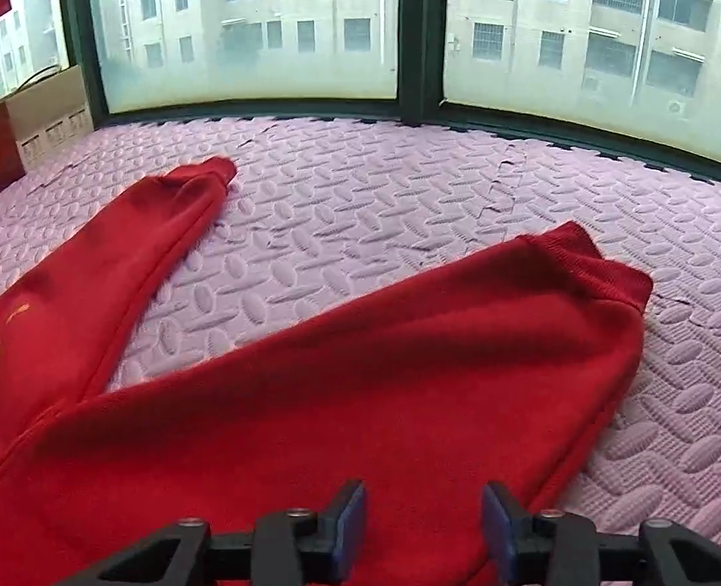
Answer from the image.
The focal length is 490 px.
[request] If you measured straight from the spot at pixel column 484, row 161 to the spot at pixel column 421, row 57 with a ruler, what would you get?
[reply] 0.169 m
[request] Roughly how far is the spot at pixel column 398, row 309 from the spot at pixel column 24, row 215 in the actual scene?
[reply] 0.494 m
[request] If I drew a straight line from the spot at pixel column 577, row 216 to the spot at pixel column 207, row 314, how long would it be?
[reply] 0.276 m
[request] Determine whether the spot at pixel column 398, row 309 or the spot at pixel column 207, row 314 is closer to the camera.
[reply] the spot at pixel column 398, row 309
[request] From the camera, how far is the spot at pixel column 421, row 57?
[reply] 0.515 m
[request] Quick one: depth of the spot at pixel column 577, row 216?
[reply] 0.352 m
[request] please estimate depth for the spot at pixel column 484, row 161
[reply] 0.446 m
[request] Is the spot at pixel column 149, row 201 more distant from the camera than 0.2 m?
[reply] yes
